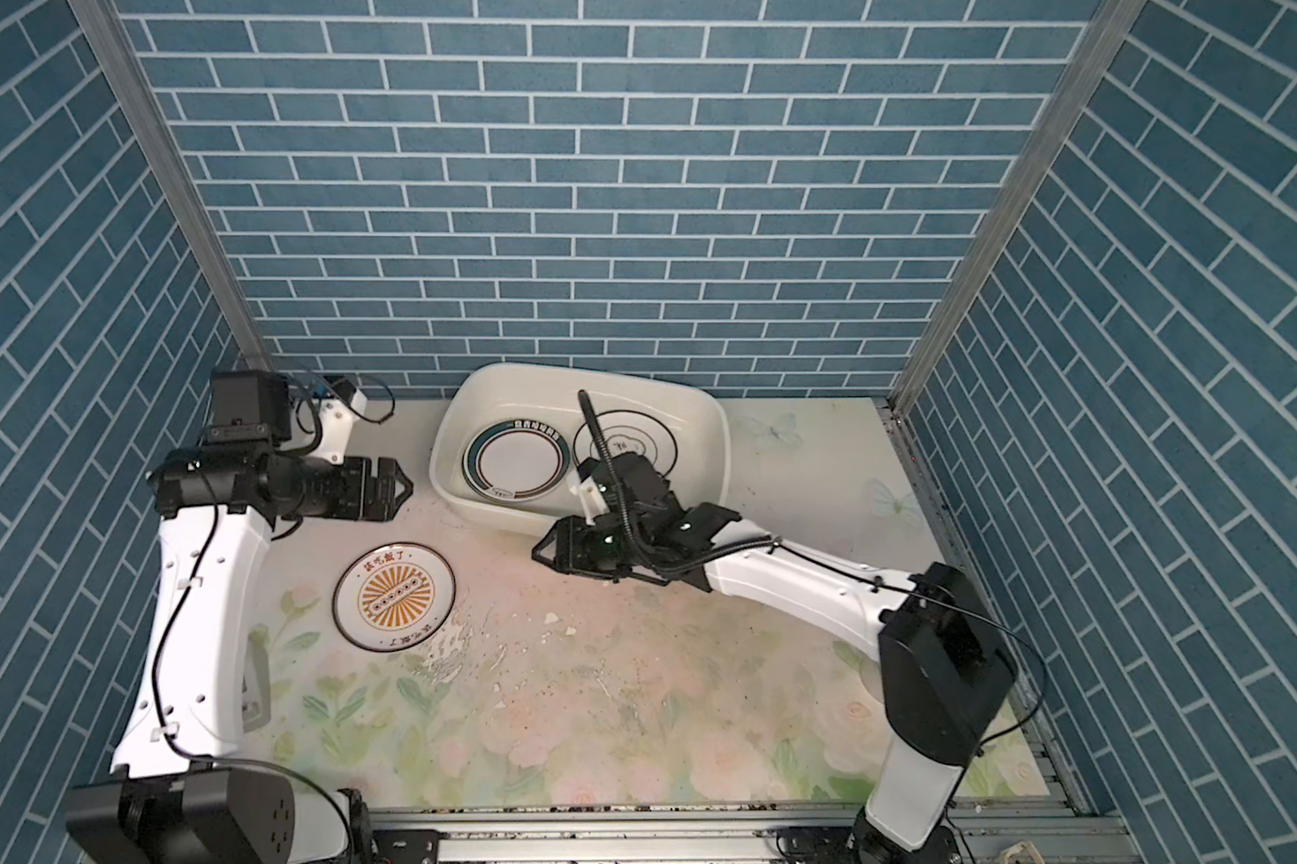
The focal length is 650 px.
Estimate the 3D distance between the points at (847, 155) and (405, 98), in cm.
60.8
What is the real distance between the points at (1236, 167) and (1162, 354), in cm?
19.0
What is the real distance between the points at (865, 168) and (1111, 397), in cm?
43.6
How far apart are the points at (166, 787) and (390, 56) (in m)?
0.818
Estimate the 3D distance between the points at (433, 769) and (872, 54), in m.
1.056
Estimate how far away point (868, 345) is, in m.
1.179
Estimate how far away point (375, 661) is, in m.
0.910
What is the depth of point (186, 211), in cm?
94.2
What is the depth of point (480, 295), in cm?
109.0
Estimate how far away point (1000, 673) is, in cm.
50.6
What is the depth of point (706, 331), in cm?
114.7
